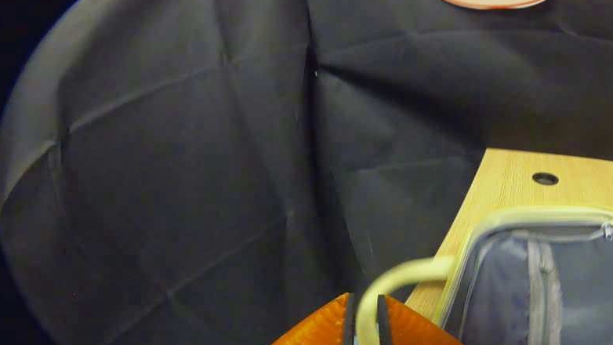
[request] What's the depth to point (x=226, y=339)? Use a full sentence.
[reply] Relative to the camera, point (x=226, y=339) sits at a depth of 0.476 meters.
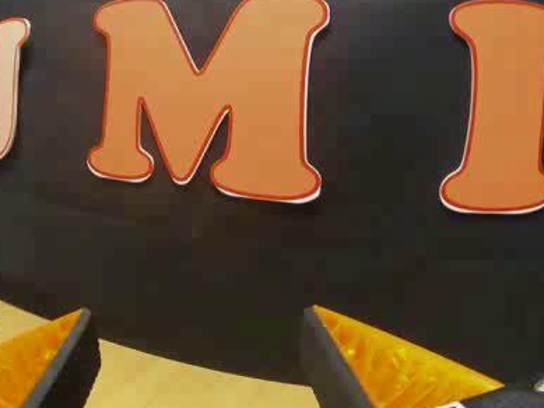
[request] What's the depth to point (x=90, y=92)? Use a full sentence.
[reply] Relative to the camera, point (x=90, y=92) sits at a depth of 0.618 meters.
